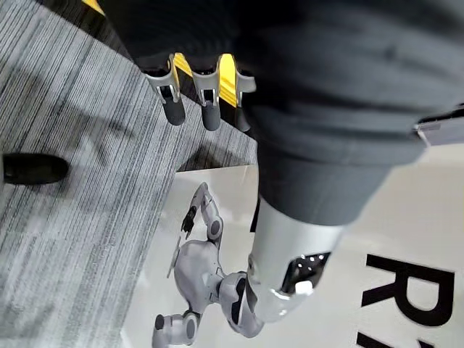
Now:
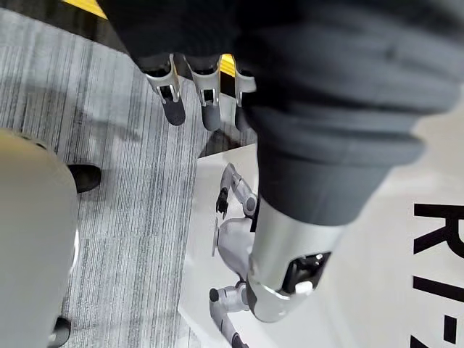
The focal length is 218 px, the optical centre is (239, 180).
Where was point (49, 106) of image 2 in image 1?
[30, 90]
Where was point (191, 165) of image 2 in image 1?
[168, 178]
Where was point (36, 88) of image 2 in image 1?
[22, 70]
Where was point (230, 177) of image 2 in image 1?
[201, 197]
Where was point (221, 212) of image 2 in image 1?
[185, 232]
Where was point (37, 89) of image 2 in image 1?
[22, 71]
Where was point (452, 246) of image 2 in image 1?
[399, 303]
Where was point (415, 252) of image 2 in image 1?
[362, 305]
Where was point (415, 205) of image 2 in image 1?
[368, 256]
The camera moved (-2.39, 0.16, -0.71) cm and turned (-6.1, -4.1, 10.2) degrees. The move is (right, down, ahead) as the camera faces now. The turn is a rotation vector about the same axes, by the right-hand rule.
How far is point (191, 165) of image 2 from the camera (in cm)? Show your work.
Same point in image 1: (168, 178)
Lens distortion: small
Corrected for the turn = (168, 178) rotated by (6.1, 4.1, -10.2) degrees = (183, 166)
Disparity in x = 183 - 191 = -8 px, too small to triangulate
Estimated depth ~ 67.9 cm
